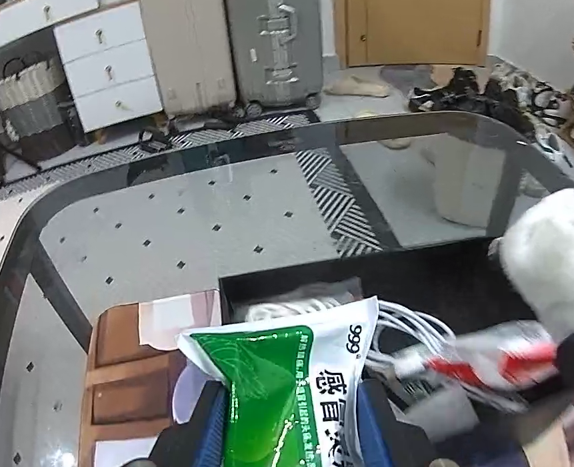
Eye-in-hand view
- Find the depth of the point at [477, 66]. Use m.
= 2.11
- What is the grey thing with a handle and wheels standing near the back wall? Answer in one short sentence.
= It is a grey suitcase.
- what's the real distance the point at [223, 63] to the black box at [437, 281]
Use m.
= 1.45
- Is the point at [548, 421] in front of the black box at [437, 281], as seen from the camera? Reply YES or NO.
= YES.
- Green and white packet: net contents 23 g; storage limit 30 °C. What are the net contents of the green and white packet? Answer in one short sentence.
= The net contents of the packet are 23 g.
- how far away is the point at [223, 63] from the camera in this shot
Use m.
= 1.47
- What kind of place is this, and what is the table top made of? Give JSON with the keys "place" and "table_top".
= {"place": "a room in a home", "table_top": "glass"}
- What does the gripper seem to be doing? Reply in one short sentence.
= It seems to be picking up a packet or putting it into a container.
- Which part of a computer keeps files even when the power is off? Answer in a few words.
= The storage drive
